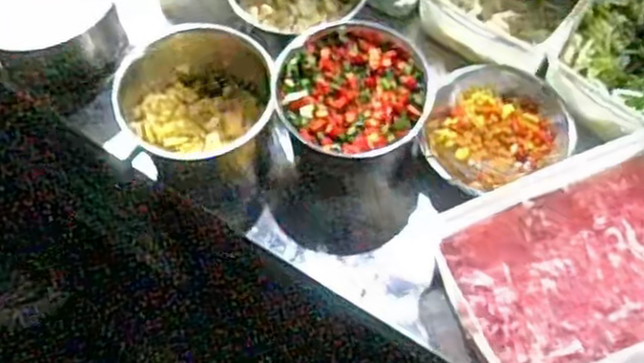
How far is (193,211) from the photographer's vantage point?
79.7 centimetres

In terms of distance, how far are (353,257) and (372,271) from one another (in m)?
0.027

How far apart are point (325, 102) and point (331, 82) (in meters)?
0.024

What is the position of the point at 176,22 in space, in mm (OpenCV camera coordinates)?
(-179, -195, 923)

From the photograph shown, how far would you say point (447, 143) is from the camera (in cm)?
82.3

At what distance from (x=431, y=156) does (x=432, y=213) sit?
0.063 m

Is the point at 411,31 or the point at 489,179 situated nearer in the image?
the point at 489,179

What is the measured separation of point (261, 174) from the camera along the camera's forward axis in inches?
31.68

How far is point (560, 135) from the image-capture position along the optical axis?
0.793m

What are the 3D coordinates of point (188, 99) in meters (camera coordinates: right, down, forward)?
(-0.146, -0.090, 0.822)

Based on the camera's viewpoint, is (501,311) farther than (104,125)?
No

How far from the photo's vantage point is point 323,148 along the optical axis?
28.64 inches

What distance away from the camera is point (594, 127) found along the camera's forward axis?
80.2 cm

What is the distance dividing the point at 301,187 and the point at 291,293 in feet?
0.380

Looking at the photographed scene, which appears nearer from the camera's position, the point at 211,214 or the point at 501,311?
the point at 501,311

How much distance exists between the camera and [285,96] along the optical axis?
0.747 m

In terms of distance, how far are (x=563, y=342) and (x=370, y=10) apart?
45.1 cm

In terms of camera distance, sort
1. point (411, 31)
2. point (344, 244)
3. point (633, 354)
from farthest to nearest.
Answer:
point (411, 31) → point (344, 244) → point (633, 354)

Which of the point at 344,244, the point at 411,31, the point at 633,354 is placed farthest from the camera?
the point at 411,31

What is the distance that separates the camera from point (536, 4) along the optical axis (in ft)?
2.778

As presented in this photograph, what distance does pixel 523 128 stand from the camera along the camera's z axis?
81.4 centimetres

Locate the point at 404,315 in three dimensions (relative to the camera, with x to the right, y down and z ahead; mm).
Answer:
(84, 138, 753)

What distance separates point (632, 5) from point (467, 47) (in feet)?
0.625
